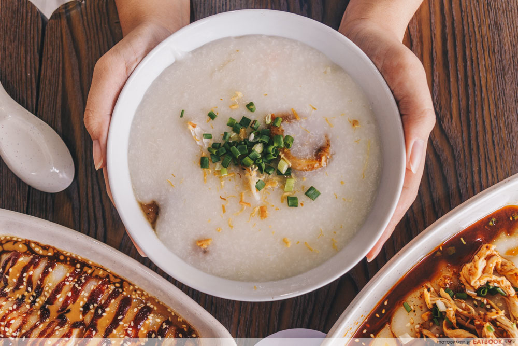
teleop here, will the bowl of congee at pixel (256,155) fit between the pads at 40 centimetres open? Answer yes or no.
Yes.

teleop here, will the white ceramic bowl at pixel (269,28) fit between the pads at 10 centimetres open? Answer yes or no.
No.

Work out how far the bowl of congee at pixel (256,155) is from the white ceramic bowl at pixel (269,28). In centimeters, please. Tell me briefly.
The distance is about 8.9 centimetres.

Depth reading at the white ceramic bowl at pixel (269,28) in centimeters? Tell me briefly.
Depth: 33.5 centimetres.

